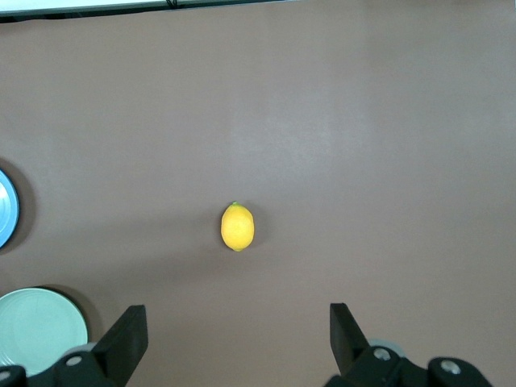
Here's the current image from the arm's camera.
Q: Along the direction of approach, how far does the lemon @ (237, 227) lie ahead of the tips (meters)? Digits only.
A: 0.399
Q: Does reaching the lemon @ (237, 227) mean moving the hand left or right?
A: left
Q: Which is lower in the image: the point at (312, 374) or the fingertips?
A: the point at (312, 374)
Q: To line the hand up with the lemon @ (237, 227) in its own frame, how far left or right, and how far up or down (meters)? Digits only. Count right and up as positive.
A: [-0.026, -0.046]
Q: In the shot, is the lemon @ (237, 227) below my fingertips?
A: no
